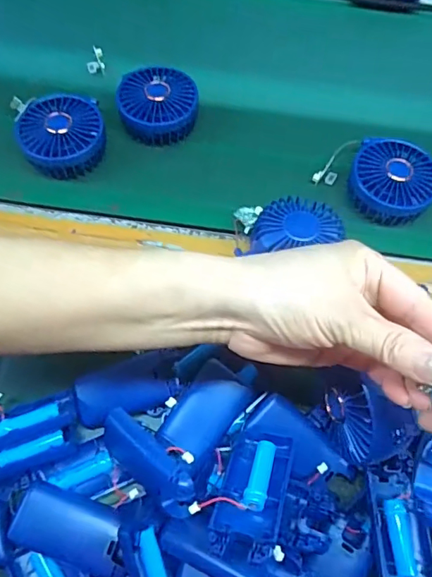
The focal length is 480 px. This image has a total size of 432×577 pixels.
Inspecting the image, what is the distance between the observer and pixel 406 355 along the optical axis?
23.8cm

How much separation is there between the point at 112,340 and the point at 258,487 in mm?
151

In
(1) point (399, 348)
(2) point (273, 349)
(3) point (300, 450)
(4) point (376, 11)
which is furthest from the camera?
(4) point (376, 11)

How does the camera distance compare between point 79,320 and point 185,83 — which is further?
point 185,83

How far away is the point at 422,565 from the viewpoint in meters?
0.346

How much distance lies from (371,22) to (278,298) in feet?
1.861

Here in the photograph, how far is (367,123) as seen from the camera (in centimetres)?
72.2

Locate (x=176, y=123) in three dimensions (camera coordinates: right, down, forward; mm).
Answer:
(-42, -174, 510)

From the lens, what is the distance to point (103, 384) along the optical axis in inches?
15.96

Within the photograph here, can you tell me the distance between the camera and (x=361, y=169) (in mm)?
480

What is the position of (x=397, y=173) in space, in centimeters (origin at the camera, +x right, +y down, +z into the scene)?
(18.0, -11.4, 47.8)

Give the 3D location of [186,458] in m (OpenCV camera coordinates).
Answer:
(-0.020, 0.117, 0.336)

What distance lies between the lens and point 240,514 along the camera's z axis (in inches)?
13.05

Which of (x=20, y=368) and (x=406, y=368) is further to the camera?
(x=20, y=368)

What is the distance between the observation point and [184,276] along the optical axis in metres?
0.253

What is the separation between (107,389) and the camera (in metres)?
0.403

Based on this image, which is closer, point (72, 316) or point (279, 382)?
point (72, 316)

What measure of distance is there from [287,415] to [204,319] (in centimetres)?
15.6

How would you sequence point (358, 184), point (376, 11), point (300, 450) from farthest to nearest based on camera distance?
point (376, 11)
point (358, 184)
point (300, 450)

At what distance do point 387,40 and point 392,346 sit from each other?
57.3 cm

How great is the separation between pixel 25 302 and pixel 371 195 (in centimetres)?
33.9

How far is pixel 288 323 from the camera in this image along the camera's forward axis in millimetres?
242

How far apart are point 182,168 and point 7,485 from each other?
1.946ft
